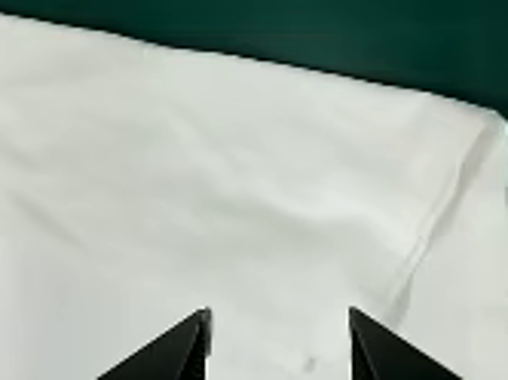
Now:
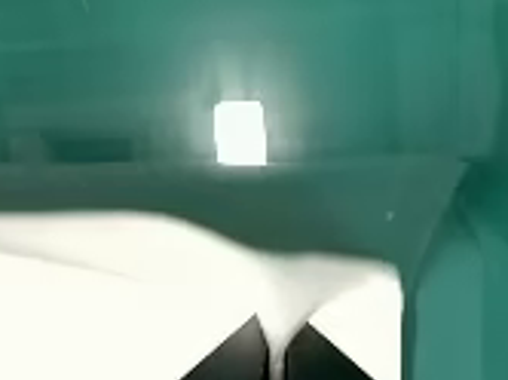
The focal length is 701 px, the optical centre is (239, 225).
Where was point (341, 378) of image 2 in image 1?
on the gripper
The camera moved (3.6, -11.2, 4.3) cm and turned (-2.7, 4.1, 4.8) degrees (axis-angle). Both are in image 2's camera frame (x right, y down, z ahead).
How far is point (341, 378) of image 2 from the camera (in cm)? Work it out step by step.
In image 1: it moves with the camera, so can't triangulate
Estimated depth ~ 12.9 cm
